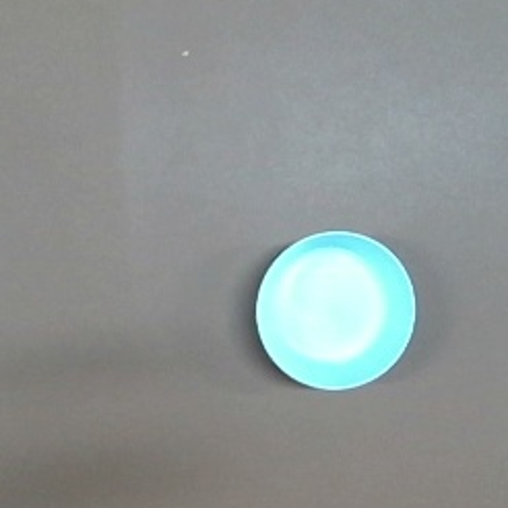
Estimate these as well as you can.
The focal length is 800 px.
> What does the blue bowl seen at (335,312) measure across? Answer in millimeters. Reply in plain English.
I'd put it at 120 mm.
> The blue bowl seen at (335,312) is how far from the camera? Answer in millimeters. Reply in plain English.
628 mm or so.
